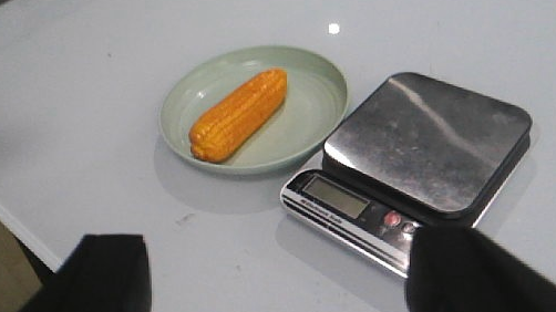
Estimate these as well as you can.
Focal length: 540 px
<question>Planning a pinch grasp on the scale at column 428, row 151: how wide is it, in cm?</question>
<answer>14.0 centimeters</answer>
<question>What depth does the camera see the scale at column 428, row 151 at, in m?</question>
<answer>0.452 meters</answer>
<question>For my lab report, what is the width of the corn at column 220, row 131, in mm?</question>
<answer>43 millimeters</answer>
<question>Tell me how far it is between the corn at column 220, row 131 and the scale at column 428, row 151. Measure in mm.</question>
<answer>185 millimeters</answer>
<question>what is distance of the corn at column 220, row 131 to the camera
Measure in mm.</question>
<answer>508 millimeters</answer>
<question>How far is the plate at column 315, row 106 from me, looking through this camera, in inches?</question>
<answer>22.4 inches</answer>
